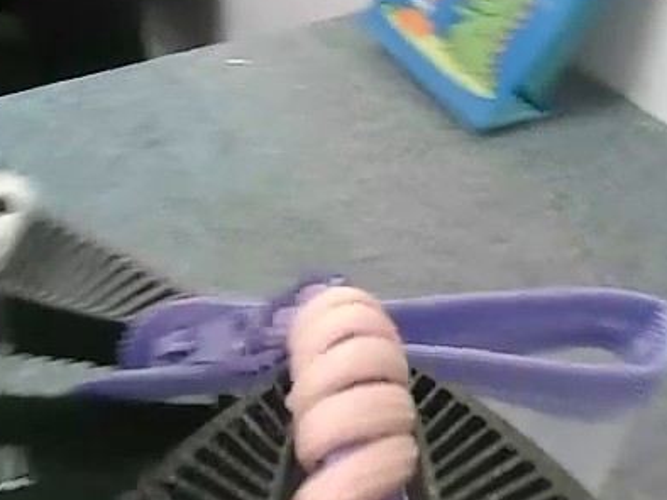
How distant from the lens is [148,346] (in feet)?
0.589

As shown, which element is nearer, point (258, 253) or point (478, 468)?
point (478, 468)

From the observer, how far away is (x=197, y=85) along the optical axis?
25.30 inches

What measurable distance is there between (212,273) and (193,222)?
0.166 feet

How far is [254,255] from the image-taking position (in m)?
0.495

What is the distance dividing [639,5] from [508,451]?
1.775ft

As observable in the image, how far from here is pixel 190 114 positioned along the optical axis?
24.06 inches

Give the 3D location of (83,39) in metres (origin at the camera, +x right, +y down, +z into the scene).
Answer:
(-0.436, -0.369, 1.377)

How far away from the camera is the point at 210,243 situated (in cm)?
50.4

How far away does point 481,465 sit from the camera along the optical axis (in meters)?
0.097

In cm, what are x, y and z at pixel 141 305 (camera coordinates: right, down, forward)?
(-4.5, 1.3, 18.7)

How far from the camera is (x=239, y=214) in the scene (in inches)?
20.57

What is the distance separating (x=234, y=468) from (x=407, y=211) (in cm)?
42.9

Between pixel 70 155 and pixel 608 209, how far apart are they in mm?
386

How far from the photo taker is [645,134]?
0.574 m

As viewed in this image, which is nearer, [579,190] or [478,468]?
[478,468]

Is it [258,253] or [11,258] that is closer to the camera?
[11,258]
